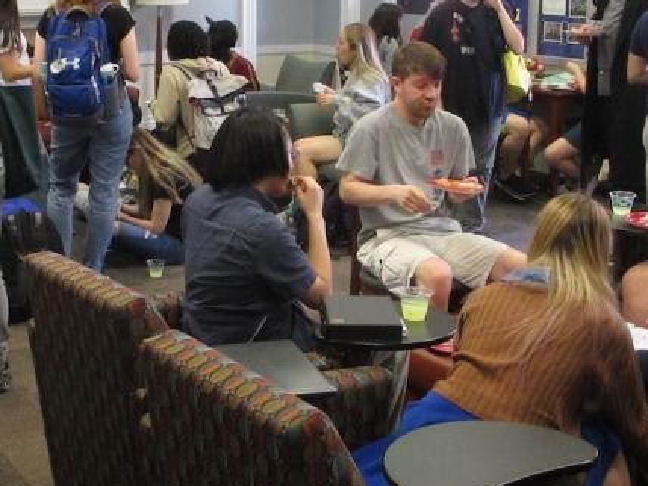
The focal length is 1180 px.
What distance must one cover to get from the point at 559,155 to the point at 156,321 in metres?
5.06

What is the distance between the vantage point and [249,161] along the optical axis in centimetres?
300

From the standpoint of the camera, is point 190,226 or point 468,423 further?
point 190,226

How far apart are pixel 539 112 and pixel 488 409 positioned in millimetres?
5436

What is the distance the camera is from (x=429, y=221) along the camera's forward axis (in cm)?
410

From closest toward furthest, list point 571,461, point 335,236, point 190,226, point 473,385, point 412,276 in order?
point 571,461 → point 473,385 → point 190,226 → point 412,276 → point 335,236

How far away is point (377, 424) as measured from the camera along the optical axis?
285 cm

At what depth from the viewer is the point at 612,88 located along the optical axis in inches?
222

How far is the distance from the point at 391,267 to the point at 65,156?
175 cm

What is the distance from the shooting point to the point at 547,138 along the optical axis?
761cm

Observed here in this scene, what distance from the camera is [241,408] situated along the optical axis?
79.8 inches

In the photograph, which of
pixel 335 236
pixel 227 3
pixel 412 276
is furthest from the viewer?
pixel 227 3

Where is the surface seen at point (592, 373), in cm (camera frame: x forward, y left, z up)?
(251, -56, -27)

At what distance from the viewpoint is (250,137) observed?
2.99 meters

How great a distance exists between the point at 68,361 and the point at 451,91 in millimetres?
3526

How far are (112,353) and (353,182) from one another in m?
1.56

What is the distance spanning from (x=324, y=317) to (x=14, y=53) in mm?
2837

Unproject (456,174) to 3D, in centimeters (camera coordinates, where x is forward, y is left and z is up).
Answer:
(420, -47, 24)

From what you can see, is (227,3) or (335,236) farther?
(227,3)

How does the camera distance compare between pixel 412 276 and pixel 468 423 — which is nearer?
pixel 468 423

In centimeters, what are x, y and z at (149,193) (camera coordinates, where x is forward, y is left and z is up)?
(566, 85, 24)

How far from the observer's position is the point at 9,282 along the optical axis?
498 cm

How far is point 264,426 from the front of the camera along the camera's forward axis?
1962 mm
